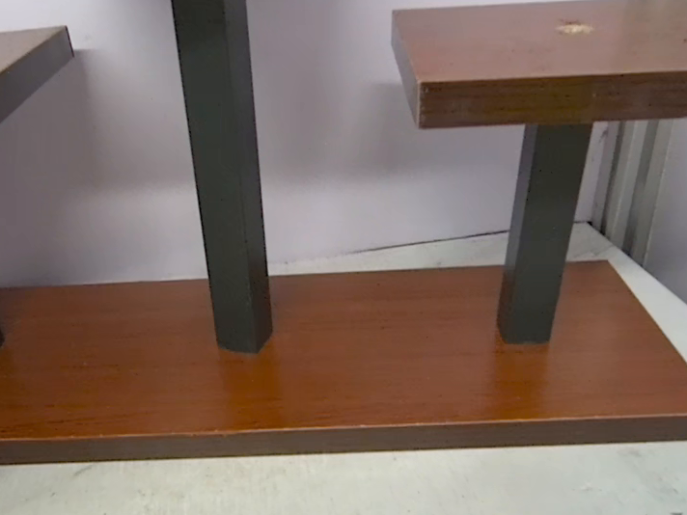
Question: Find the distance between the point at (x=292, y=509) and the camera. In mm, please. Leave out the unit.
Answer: 282

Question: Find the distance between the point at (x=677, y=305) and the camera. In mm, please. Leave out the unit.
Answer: 426

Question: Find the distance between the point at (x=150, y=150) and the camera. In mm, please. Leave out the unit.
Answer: 435

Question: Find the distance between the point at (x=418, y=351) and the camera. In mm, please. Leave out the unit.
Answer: 364

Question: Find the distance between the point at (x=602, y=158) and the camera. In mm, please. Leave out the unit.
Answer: 519

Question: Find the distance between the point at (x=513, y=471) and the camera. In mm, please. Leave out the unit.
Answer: 303

